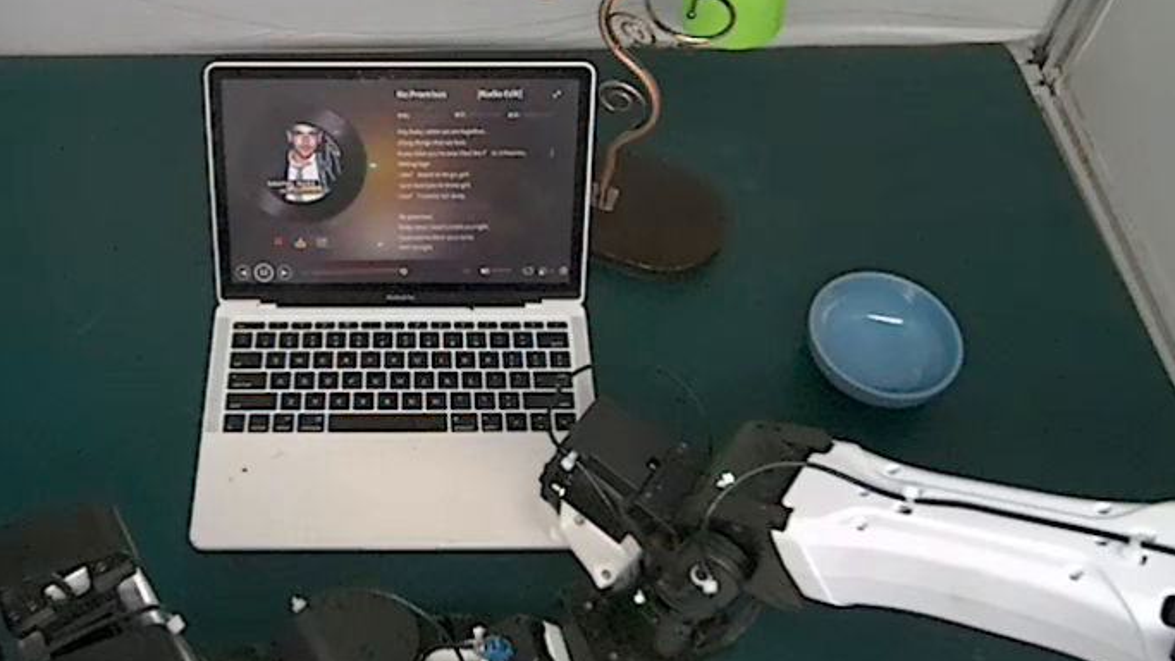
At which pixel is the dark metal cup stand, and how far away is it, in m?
(664, 219), 1.099 m
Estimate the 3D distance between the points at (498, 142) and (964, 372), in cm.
39.9
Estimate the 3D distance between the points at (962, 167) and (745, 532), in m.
0.689
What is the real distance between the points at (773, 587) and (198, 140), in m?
0.568
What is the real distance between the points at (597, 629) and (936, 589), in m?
0.254
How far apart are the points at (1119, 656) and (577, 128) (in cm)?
56.7
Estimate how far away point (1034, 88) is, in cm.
123.8
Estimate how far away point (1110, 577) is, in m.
0.487
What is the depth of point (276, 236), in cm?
102.3
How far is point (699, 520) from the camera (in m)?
0.619
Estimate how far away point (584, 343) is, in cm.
102.1
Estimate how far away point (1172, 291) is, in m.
1.119
